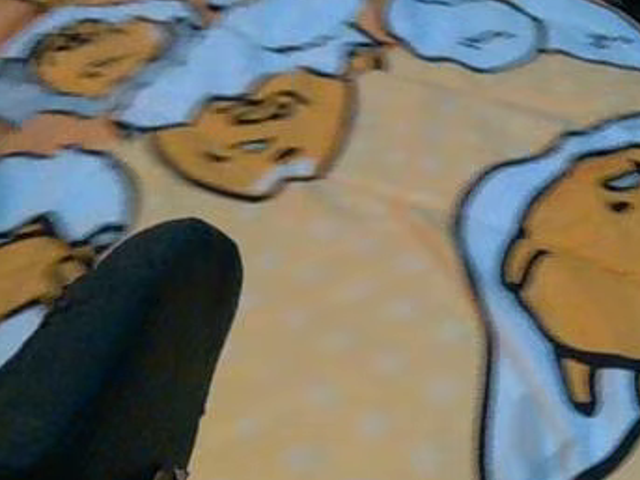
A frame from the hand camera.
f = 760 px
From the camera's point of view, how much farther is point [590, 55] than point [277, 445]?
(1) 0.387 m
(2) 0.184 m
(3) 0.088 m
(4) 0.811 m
2
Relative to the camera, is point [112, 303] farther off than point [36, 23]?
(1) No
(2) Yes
1
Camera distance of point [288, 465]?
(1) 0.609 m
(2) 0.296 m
2
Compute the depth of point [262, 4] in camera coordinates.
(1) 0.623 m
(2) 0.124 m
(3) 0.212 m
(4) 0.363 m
1
